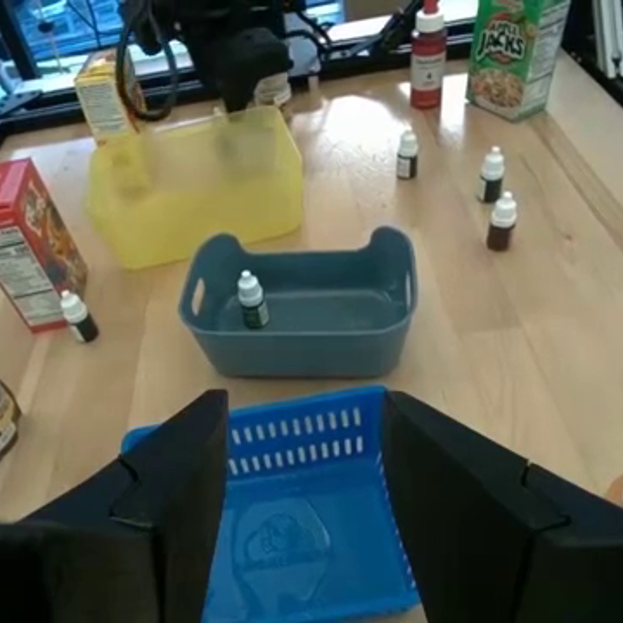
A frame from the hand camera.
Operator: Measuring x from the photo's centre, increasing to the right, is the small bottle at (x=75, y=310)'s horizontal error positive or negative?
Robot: negative
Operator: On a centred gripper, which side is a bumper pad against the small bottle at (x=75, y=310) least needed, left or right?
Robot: right
